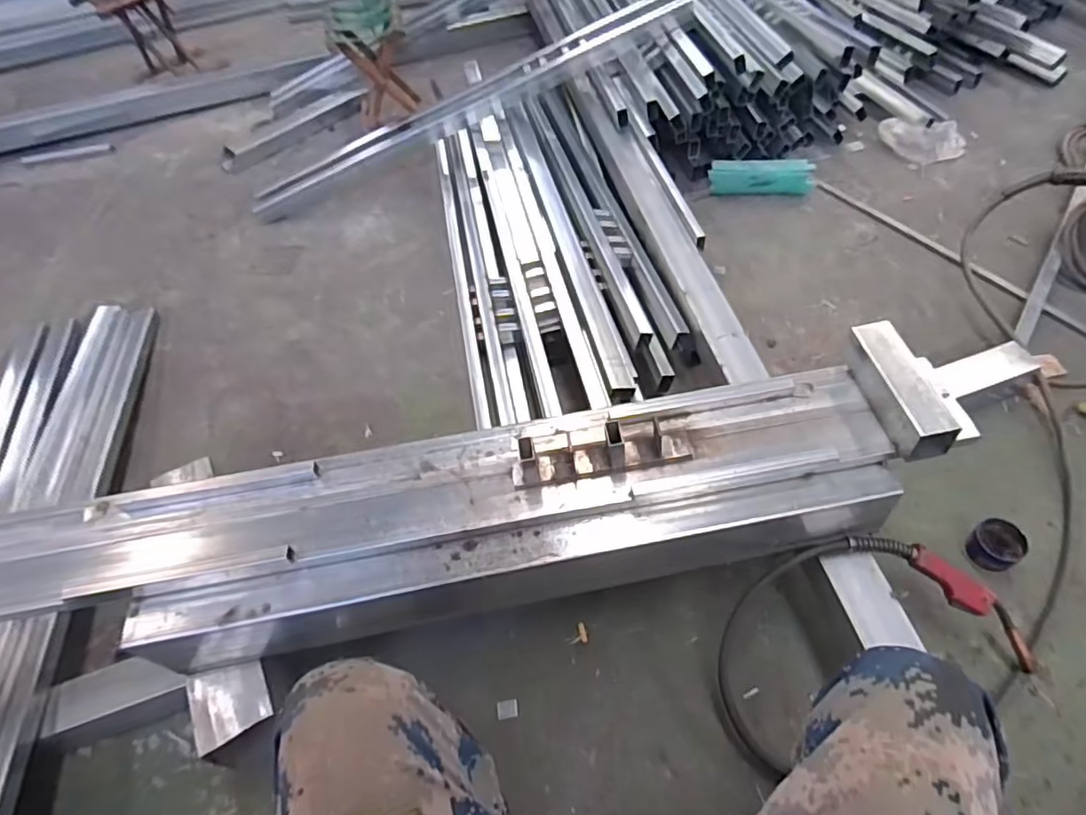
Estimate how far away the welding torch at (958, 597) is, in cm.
89.3
